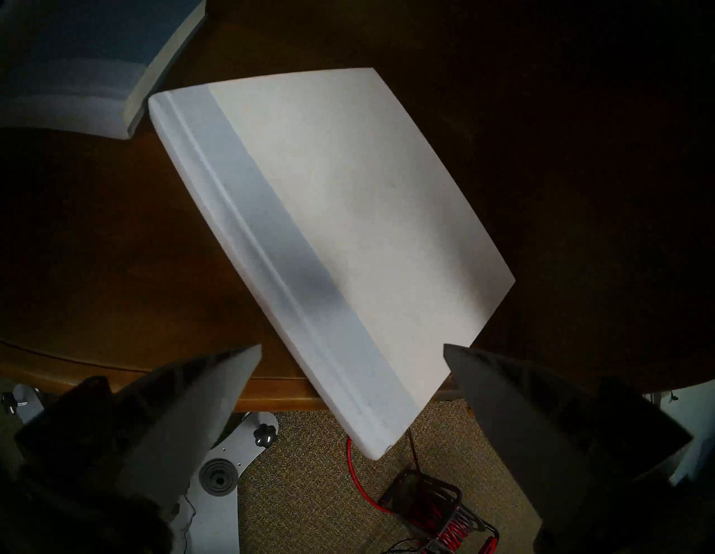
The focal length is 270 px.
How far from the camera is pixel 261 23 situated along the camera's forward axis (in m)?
0.201

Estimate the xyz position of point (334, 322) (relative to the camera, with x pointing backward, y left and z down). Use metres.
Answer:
(-0.146, 0.010, 0.026)

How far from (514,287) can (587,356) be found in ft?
0.277

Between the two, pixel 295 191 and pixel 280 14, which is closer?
pixel 295 191

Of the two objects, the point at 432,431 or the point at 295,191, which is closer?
the point at 295,191

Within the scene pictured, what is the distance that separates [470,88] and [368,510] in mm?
1183

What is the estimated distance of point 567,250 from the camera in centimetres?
19.6

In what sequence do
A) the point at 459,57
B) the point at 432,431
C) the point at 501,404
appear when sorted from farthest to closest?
the point at 432,431 > the point at 459,57 > the point at 501,404

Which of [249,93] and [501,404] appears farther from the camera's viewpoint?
[249,93]

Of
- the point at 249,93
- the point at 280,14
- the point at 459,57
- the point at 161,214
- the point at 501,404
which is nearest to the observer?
the point at 501,404

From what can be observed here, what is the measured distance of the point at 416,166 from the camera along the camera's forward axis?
0.703ft

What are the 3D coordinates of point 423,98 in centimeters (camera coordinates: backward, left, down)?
(-27.9, -7.7, -19.3)

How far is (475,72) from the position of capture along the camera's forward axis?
245 millimetres

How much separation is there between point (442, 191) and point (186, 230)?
0.189m

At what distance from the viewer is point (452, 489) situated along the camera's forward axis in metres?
0.739

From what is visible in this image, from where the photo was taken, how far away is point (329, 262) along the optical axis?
0.507 ft

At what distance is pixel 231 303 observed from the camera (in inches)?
5.66

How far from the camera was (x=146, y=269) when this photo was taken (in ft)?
0.420

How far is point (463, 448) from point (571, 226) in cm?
124.2

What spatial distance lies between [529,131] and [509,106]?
45 mm

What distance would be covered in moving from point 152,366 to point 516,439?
15.1cm

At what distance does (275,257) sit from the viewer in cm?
14.1

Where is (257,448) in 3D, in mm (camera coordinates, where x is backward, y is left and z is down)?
(-683, 260, 471)
